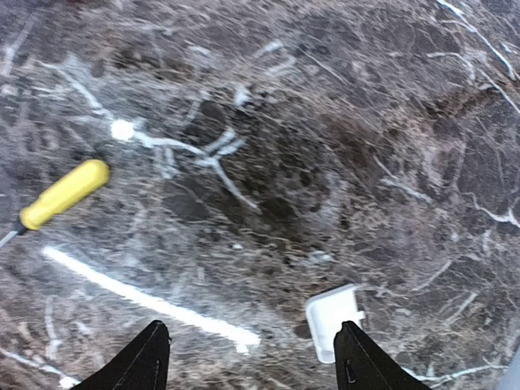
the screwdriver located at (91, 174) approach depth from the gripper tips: 92 millimeters
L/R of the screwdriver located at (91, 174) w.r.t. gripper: Left
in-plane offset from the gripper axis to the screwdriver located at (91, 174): Left by 108 millimeters and up by 29 millimeters
